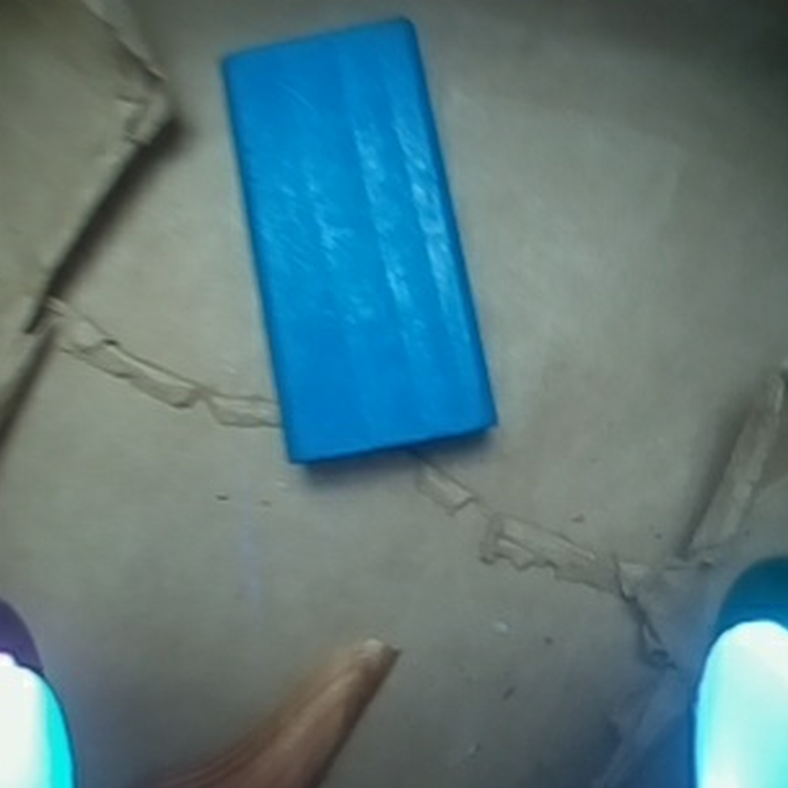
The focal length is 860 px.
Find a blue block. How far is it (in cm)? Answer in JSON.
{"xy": [353, 237], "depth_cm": 11.9}
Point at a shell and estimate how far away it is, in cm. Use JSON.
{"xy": [260, 786], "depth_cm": 12.2}
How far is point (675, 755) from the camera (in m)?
0.119
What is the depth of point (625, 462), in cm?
12.7
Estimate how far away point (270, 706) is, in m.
0.127
